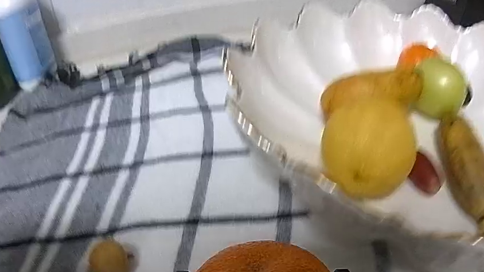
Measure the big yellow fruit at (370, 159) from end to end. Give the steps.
Real span ≈ 5.4 cm
Edge pixels: (359, 101), (378, 197)
Span in pixels = √((378 − 359)² + (197 − 101)²) = 98 px
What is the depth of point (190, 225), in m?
0.208
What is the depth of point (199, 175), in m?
0.240
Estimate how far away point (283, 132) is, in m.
0.227
